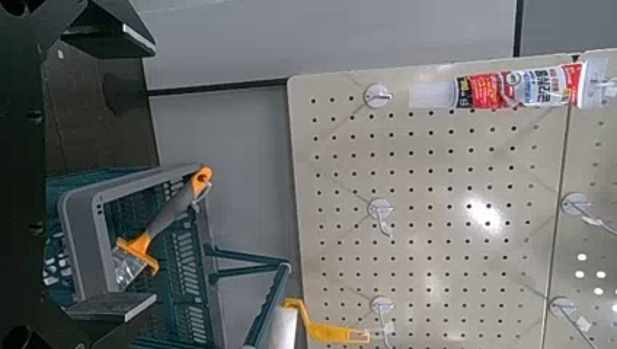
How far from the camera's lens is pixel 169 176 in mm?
353

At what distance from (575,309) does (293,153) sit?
0.511m

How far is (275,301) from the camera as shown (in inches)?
13.77

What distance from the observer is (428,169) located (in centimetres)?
48.0

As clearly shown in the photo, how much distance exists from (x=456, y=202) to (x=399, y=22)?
0.939 ft

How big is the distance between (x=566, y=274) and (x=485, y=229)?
0.146 m

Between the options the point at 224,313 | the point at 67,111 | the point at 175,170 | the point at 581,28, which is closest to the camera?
the point at 175,170

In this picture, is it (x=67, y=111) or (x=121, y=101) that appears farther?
(x=121, y=101)

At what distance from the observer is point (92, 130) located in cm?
44.3

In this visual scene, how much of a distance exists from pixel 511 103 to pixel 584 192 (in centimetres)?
22.3

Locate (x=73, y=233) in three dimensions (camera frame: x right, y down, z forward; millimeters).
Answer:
(-201, 47, 266)

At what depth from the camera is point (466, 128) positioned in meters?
0.460

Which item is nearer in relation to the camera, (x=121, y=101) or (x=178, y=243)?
(x=178, y=243)

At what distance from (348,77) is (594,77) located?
0.939 ft

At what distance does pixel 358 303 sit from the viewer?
54.4 centimetres

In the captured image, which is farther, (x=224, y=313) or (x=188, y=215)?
(x=224, y=313)

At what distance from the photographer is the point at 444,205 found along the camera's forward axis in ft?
1.600

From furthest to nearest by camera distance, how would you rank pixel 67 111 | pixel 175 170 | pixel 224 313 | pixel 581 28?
pixel 224 313 > pixel 581 28 > pixel 67 111 > pixel 175 170

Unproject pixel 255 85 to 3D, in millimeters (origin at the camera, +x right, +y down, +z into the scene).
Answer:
(-88, -149, 503)

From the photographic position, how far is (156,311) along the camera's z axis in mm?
480

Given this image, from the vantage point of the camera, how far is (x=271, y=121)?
20.79 inches

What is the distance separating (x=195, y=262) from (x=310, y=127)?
0.867 ft

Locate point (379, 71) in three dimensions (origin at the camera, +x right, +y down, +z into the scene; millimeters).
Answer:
(100, -156, 460)
